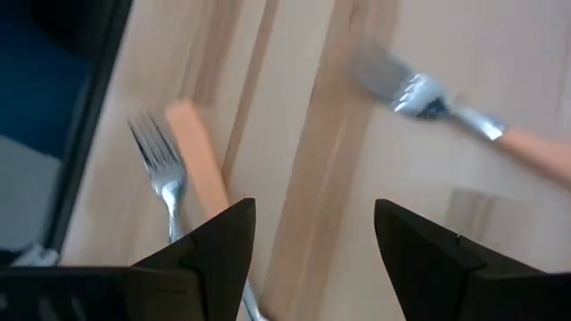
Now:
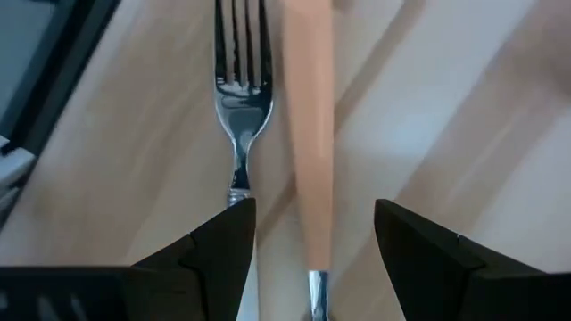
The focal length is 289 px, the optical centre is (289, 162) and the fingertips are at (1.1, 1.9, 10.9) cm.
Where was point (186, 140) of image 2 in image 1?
[139, 212]
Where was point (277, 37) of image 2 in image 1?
[173, 141]
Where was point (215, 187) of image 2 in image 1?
[162, 236]
